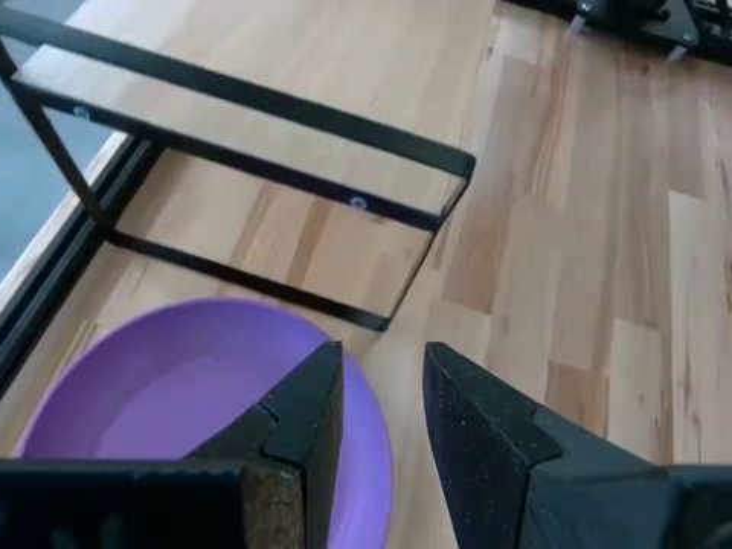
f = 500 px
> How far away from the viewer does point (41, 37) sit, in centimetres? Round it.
That's 17 centimetres.
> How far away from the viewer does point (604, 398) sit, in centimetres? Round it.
That's 34 centimetres.
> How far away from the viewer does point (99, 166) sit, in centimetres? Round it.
That's 35 centimetres.
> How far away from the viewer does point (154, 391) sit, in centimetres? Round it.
That's 29 centimetres.
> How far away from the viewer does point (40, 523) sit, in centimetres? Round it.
That's 3 centimetres.
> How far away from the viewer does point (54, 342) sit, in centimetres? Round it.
That's 30 centimetres.
